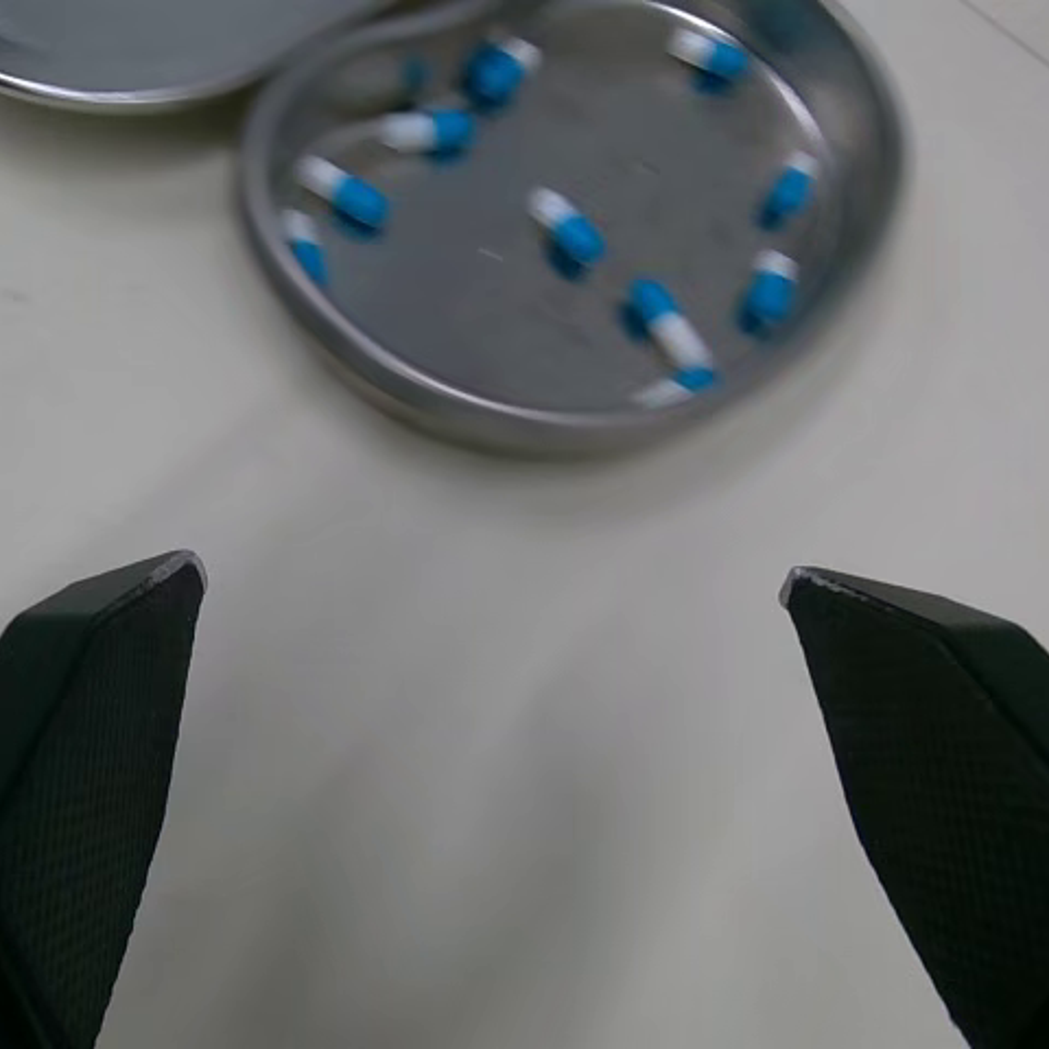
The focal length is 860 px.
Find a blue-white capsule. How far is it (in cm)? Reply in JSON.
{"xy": [357, 202], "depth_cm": 18.7}
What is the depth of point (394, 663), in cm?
15.8
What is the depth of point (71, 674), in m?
0.066
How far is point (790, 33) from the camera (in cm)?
23.0
